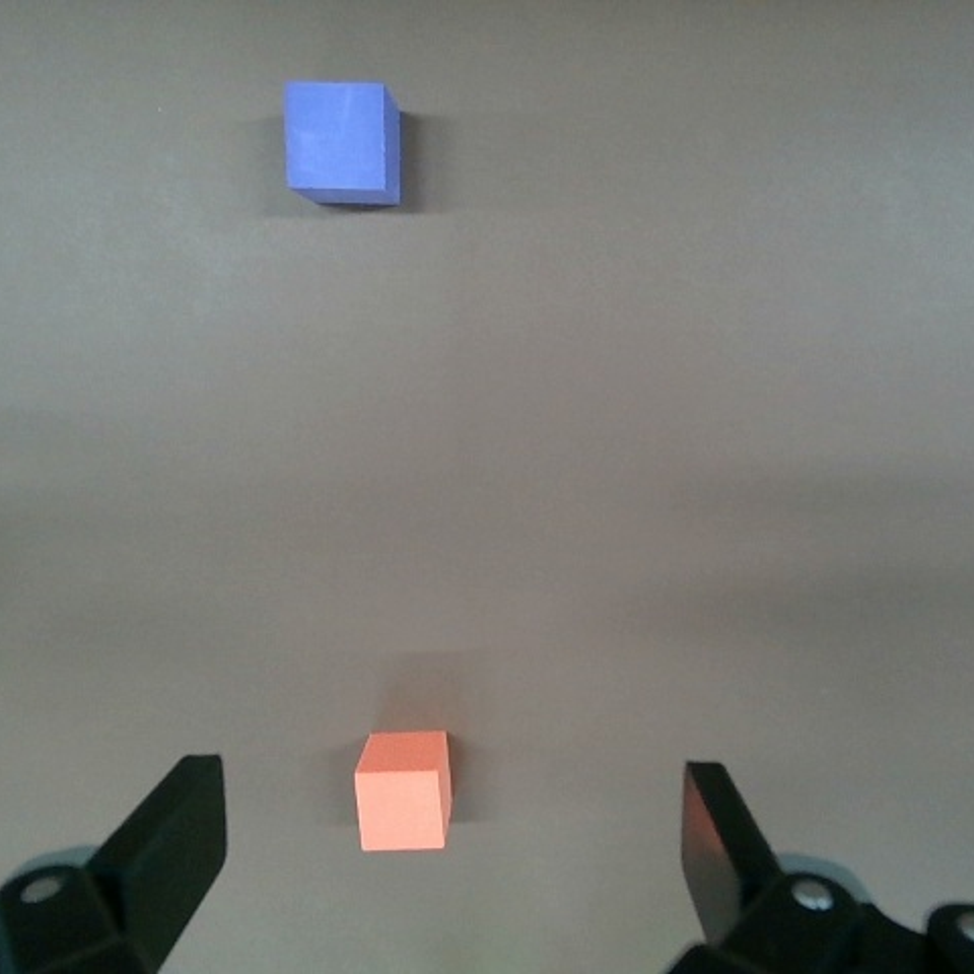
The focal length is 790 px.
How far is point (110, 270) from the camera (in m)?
0.540
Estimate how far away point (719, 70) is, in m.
0.512
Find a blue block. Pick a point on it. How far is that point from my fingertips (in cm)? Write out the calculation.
Where the fingertips would meet: pixel (460, 776), depth ≈ 16.4 cm
Blue block: pixel (341, 122), depth ≈ 46.5 cm
Forward = object depth - fingertip depth = 46.5 - 16.4 = 30.1 cm
Right of the fingertips ≈ -9.1 cm
Down from the fingertips ≈ -27.9 cm
Total distance = √(forward² + right² + down²) = √(30.1² + (-9.1)² + (-27.9)²) = 42.0 cm
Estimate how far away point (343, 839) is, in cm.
63.6
